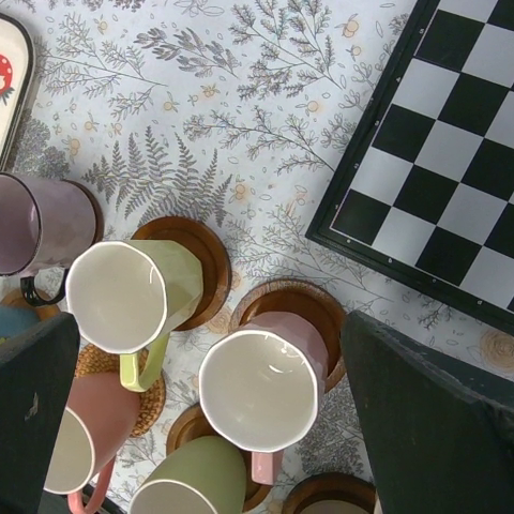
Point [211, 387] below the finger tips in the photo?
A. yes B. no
A

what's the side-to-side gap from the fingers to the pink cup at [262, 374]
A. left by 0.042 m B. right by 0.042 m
B

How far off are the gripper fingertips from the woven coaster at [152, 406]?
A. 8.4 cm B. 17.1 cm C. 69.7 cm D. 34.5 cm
D

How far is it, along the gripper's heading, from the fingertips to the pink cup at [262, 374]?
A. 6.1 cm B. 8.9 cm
B

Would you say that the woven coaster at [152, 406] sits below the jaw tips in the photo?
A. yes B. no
A

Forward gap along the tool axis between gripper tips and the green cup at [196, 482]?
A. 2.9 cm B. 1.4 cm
B

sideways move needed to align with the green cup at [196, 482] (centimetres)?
left by 1.1 cm

